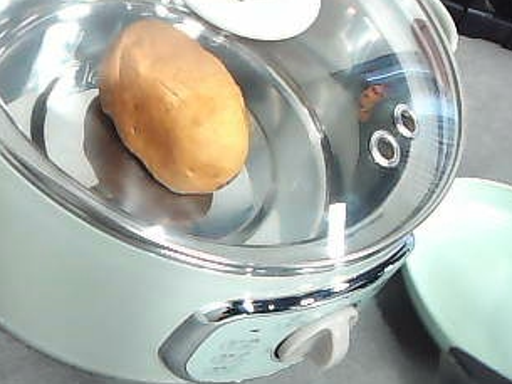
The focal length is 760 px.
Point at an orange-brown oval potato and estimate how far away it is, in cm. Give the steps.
Position in the image: (172, 98)
Endpoints: (116, 42), (237, 172)
Span in pixels = √((237 - 116)² + (172 - 42)²) = 178 px
True span ≈ 8.6 cm
Depth = focal length · true span / span in pixels = 760 · 8.6 / 178 = 36.7 cm
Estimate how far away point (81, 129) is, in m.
0.404
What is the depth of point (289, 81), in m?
0.448
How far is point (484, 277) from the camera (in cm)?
50.2
